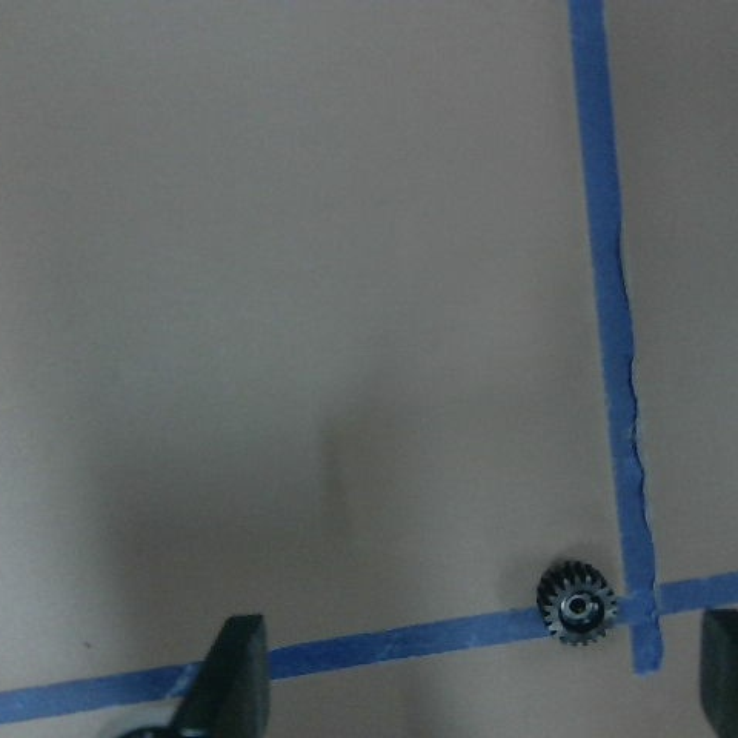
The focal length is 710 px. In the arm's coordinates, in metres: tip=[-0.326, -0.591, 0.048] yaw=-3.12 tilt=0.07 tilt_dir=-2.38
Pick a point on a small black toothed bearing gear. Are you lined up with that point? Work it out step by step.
Small black toothed bearing gear: at (575, 598)
Going straight down, the gripper lands at: (458, 554)
Gap right in the picture: about 0.034 m
Gap up in the picture: about -0.012 m
Picture right, in the arm's axes = (cos(yaw), sin(yaw)) = (cos(-3.12), sin(-3.12)) = (-1.000, -0.022)
Picture up, in the arm's axes = (-sin(yaw), cos(yaw)) = (0.022, -1.000)
Move = gap right * picture right + gap up * picture up = 0.034 * (-1.000, -0.022) + (-0.012) * (0.022, -1.000) = (-0.034, 0.011) m
Goal = tip + move = (-0.326, -0.591) + (-0.034, 0.011) = (-0.360, -0.580) m
Length of the move = sqrt((-0.034)^2 + 0.011^2) = 0.036 m
Lined up (within 0.02 m)? 0.036 >= 0.02, so no
